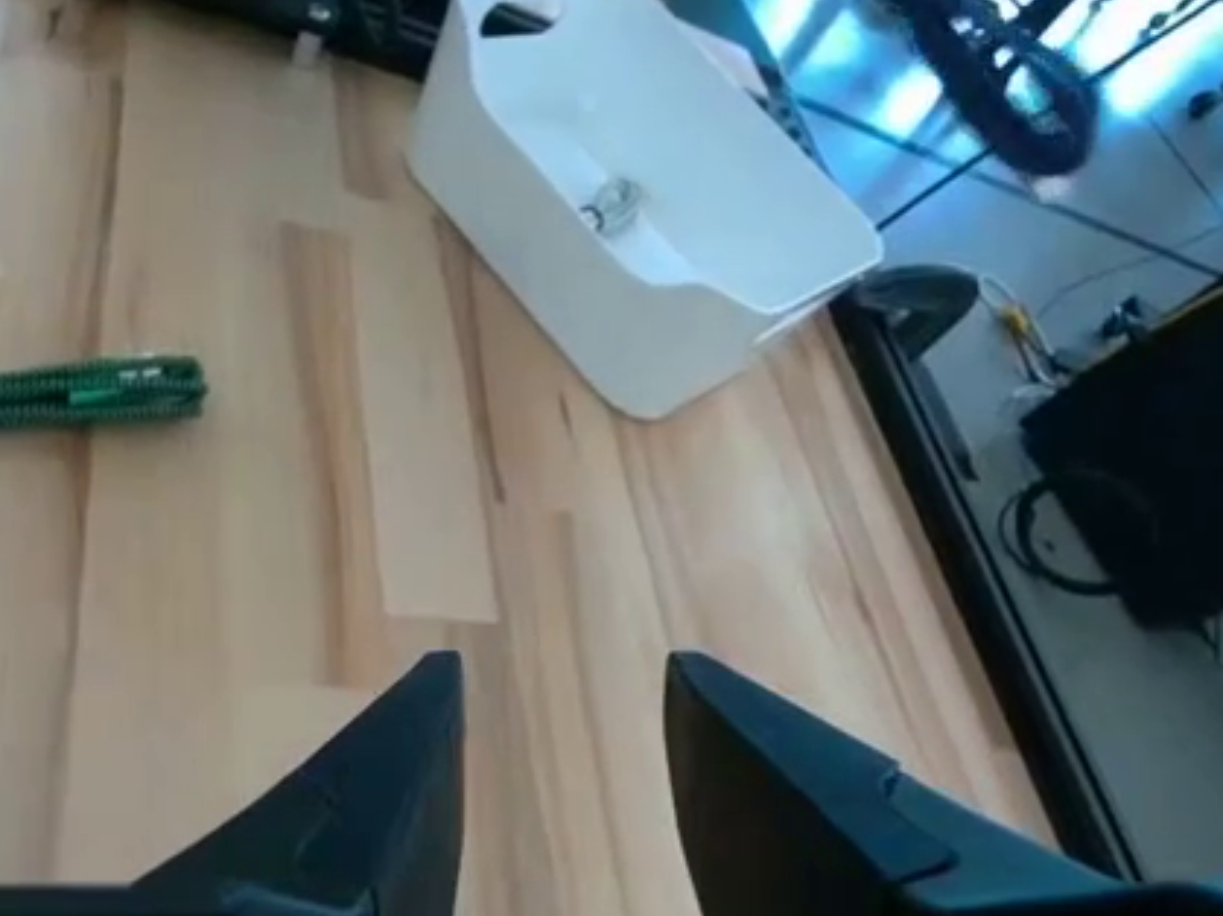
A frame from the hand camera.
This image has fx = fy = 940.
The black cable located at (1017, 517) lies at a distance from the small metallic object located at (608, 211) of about 2025mm.
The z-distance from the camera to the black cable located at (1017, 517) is 2137mm.
